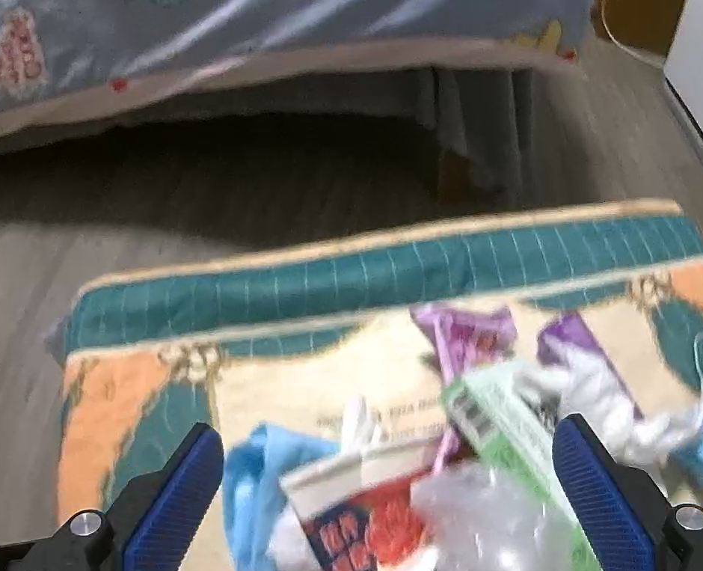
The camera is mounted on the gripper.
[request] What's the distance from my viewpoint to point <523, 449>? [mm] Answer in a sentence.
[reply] The camera sees point <523, 449> at a depth of 187 mm.
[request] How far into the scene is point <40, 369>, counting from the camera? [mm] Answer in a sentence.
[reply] Seen from the camera, point <40, 369> lies at a depth of 545 mm.
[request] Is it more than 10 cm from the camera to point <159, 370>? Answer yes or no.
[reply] Yes.
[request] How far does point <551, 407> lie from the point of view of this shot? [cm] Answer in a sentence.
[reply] Looking through the camera, point <551, 407> is about 20.8 cm away.
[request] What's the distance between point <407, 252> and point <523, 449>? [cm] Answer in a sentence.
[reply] The vector from point <407, 252> to point <523, 449> has a length of 16.5 cm.
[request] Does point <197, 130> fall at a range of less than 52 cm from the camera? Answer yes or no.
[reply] No.
